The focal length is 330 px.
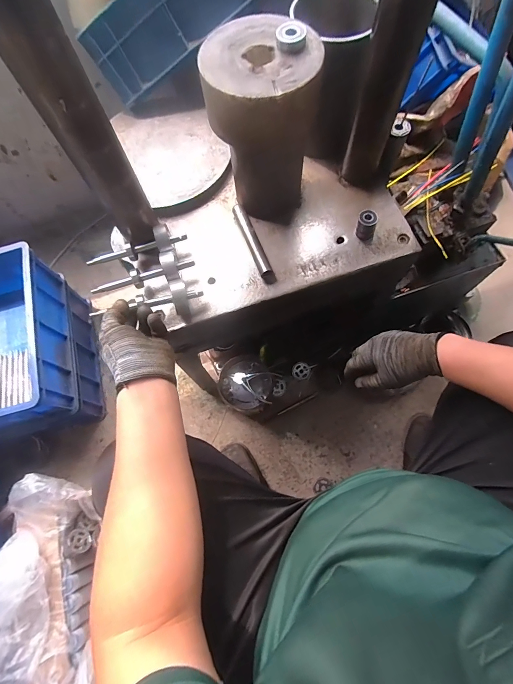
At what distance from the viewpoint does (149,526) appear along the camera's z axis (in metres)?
0.331

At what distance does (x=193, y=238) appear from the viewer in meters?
0.571

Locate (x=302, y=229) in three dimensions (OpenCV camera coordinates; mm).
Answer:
(78, -192, 563)

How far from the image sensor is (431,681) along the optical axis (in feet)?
0.637

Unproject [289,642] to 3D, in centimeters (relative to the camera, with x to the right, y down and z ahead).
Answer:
(2.7, 24.2, 26.6)

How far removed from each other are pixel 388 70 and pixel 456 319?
0.545 m

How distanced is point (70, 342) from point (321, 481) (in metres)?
0.723

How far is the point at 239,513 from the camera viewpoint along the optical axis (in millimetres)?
429

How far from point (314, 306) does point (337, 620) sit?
0.743m

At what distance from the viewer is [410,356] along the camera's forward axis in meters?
0.473

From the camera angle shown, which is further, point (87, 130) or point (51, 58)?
point (87, 130)

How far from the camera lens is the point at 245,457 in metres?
0.820

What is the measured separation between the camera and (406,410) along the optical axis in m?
0.878

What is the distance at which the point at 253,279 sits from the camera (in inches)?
21.06

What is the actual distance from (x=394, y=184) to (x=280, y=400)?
1.888 ft

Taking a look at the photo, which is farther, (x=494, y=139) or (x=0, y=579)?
(x=0, y=579)

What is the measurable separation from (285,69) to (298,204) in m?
0.211

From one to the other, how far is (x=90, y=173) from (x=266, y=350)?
603 millimetres

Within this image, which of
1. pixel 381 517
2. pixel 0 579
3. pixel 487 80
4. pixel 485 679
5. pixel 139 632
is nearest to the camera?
pixel 485 679

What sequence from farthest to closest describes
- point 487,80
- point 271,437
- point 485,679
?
1. point 271,437
2. point 487,80
3. point 485,679

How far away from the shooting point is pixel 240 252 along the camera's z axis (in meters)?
0.558

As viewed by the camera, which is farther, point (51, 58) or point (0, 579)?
point (0, 579)

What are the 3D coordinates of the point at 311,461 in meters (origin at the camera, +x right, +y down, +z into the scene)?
(0.142, 0.306, 0.849)
